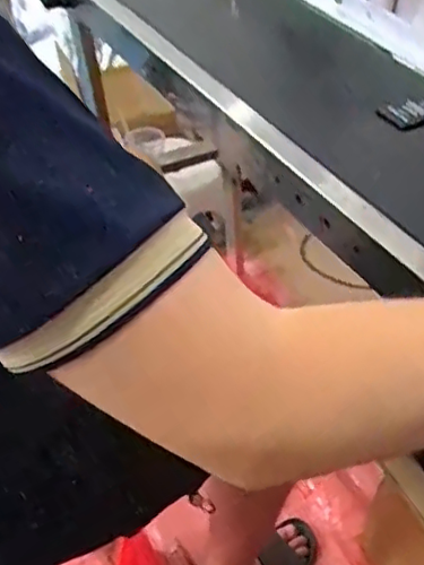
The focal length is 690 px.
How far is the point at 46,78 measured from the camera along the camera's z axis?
336 millimetres

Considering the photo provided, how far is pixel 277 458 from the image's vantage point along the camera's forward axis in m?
0.32

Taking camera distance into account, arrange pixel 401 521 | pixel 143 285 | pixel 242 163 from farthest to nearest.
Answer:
pixel 242 163
pixel 401 521
pixel 143 285

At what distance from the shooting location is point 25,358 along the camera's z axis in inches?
11.79

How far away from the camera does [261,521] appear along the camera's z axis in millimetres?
928

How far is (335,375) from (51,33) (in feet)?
5.43

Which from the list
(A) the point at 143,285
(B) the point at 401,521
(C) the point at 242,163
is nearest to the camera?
(A) the point at 143,285

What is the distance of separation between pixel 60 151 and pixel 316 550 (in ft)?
2.94

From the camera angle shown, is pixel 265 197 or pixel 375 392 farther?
pixel 265 197

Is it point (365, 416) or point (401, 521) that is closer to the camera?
point (365, 416)

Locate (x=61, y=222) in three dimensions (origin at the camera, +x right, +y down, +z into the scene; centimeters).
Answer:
(-9.9, -3.8, 48.5)

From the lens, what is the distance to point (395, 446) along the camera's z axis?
32.5cm

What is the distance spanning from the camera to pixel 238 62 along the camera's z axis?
1.32 metres

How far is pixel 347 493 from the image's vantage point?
113.5 centimetres

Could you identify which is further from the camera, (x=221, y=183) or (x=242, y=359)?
(x=221, y=183)

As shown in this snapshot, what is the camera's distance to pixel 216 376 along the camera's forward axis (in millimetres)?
305

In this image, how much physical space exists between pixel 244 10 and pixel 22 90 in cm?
97.9

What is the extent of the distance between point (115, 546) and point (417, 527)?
499 mm

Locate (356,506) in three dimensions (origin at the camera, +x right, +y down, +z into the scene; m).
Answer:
(0.248, 0.386, 1.120)

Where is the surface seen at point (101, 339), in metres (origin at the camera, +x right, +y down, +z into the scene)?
(-0.044, 0.024, 0.285)

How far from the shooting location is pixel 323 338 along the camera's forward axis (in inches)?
12.32

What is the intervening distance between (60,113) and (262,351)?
16.6cm

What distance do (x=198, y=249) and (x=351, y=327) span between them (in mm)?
79
